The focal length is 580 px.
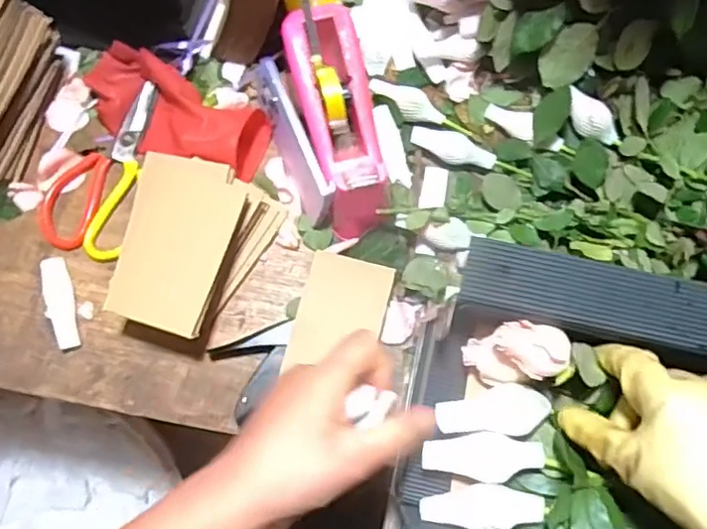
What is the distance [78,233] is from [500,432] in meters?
0.432

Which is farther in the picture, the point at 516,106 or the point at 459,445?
the point at 516,106

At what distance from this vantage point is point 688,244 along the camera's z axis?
518 millimetres

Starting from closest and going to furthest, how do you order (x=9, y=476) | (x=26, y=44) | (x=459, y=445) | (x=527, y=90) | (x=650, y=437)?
(x=650, y=437)
(x=459, y=445)
(x=26, y=44)
(x=527, y=90)
(x=9, y=476)

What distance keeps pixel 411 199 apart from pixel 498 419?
0.252 metres

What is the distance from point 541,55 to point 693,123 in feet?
0.560

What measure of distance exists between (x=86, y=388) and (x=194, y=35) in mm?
363

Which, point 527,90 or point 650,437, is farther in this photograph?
point 527,90

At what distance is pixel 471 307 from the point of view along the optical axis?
0.396m

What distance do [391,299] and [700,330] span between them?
0.266 meters

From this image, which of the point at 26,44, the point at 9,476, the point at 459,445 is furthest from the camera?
the point at 9,476

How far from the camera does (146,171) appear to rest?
0.544 metres

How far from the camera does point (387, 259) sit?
1.890 ft

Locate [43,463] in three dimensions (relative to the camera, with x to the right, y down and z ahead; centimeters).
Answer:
(-49.5, 31.8, 95.4)

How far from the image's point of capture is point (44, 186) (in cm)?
57.5

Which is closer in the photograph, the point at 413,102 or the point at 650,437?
the point at 650,437

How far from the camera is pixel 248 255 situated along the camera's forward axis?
573 millimetres

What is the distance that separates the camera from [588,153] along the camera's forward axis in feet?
1.786

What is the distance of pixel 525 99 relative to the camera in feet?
1.967

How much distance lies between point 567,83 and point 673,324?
0.276m

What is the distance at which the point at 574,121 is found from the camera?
56.0cm

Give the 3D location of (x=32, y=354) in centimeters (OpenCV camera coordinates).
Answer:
(-30.4, 8.5, 56.2)

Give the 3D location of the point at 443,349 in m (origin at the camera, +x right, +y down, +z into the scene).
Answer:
(0.069, 0.065, 0.447)
